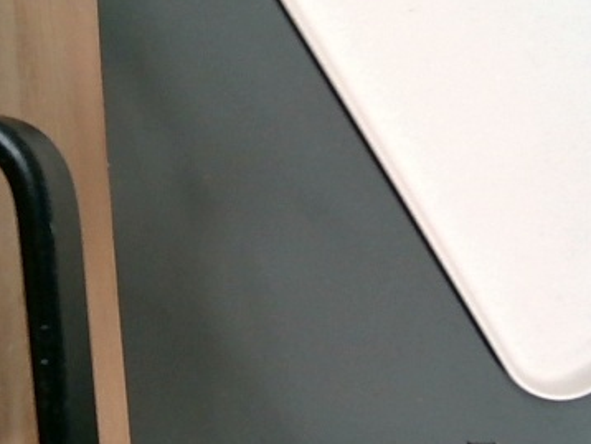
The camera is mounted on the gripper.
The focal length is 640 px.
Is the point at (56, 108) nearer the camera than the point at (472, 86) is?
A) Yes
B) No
A

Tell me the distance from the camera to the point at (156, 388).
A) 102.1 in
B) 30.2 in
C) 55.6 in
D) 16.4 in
D

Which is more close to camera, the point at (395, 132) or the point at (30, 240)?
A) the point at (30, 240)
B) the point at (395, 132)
A

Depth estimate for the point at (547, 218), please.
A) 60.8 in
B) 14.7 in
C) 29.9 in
B

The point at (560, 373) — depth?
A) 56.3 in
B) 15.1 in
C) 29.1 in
B

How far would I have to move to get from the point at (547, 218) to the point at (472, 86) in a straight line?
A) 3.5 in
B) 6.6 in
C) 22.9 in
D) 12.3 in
A

